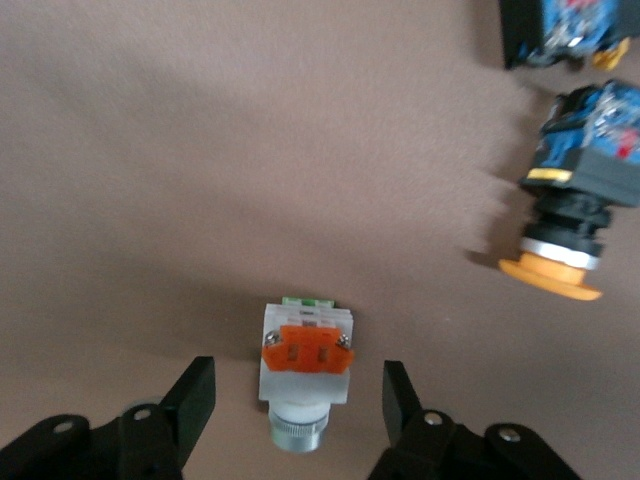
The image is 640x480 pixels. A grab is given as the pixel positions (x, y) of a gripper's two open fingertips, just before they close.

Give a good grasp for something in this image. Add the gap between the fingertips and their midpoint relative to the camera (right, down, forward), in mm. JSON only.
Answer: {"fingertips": [[237, 358], [365, 365]], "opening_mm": 58, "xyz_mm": [-10, 54, 177]}

